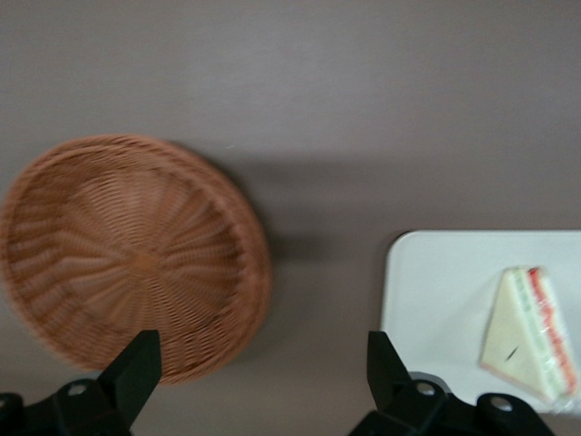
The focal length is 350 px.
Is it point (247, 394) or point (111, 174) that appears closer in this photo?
point (111, 174)

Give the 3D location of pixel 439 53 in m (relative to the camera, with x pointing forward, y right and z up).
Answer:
(0.365, 0.153, 0.177)

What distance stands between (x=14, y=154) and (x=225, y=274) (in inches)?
10.55

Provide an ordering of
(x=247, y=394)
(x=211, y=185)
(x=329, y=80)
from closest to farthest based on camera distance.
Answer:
1. (x=211, y=185)
2. (x=329, y=80)
3. (x=247, y=394)

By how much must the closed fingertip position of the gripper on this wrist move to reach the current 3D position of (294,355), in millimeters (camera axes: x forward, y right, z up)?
(304, 14, -124)

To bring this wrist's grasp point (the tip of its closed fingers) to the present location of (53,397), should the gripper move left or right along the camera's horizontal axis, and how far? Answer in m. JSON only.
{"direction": "left", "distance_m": 0.058}

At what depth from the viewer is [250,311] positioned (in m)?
0.383

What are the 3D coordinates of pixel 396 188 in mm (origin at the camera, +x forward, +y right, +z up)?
(406, 119, 40)

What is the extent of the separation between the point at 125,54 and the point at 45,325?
1.036 feet

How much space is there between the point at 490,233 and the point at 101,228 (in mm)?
464

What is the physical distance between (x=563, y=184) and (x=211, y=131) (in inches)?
16.04

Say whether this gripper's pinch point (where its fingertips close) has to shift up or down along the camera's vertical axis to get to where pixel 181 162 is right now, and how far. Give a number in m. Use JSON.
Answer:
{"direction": "up", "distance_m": 0.113}

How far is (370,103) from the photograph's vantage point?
0.378 meters

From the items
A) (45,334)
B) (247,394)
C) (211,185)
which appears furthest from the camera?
(247,394)

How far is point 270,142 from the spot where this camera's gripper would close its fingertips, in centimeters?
26.6

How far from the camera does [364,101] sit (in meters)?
0.378

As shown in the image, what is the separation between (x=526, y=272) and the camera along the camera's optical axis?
1.405ft

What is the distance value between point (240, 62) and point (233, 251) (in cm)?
20.7

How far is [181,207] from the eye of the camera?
40.2 centimetres

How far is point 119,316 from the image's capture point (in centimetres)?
44.1

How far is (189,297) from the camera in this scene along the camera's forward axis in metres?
0.434

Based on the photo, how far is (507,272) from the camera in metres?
0.435

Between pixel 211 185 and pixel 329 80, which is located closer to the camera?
pixel 211 185

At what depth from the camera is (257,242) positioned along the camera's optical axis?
0.358 meters

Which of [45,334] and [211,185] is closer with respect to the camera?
[211,185]

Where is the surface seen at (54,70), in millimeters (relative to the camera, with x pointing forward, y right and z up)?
(365, -248, 159)

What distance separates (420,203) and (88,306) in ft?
1.389
